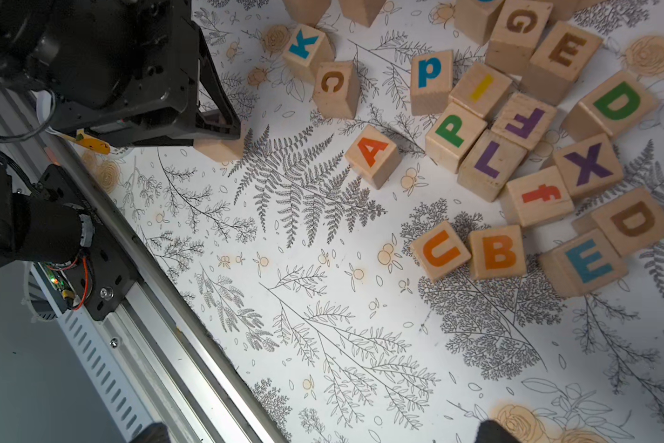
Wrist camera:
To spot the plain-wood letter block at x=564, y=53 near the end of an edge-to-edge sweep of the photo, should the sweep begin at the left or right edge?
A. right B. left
B.

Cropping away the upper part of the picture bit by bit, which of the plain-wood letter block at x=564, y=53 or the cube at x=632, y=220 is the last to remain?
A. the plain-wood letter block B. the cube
B.

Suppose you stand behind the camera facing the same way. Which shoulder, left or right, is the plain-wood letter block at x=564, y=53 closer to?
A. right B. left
A.

